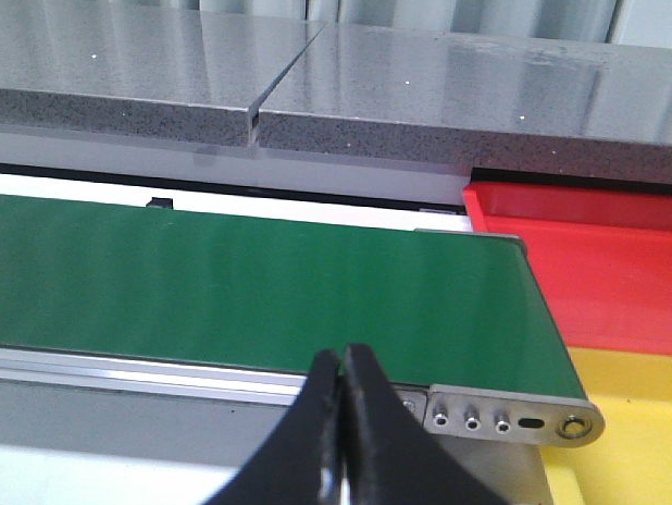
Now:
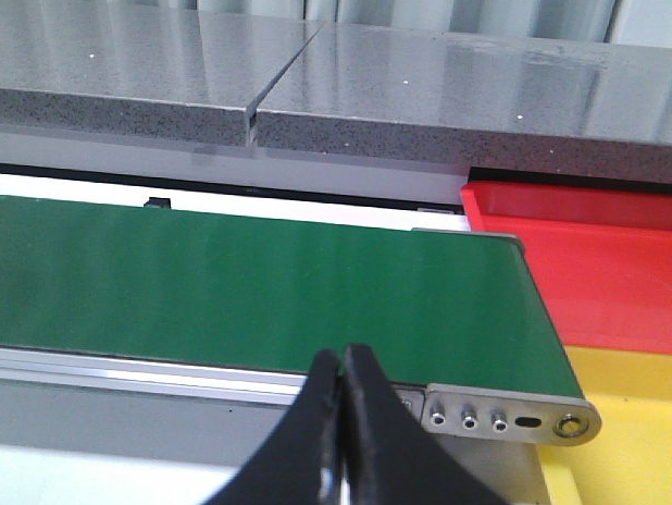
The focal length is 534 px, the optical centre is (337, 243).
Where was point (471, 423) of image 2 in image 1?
[474, 424]
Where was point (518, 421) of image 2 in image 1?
[521, 422]
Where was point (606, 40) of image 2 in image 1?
[607, 41]
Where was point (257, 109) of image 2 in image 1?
[259, 109]
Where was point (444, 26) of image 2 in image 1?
[445, 27]
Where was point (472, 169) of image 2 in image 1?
[474, 169]
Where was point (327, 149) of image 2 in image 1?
[329, 149]
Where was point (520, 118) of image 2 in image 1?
[522, 118]
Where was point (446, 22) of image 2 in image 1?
[448, 22]
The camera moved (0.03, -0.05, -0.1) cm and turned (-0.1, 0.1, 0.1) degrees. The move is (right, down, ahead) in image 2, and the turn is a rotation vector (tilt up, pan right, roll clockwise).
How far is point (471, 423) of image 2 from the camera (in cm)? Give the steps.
Match in image 1: (474, 424)
Lens distortion: small
Corrected for the turn = (474, 424) rotated by (0.1, -0.1, -0.1) degrees = (473, 423)
Parallax in x = 473 - 471 = 2 px, too small to triangulate
Estimated depth ~ 25.3 cm
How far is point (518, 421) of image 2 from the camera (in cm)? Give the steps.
Match in image 1: (521, 422)
Lens distortion: small
Corrected for the turn = (521, 422) rotated by (0.1, -0.1, -0.1) degrees = (520, 421)
Parallax in x = 520 - 518 = 2 px, too small to triangulate
Estimated depth ~ 25.3 cm
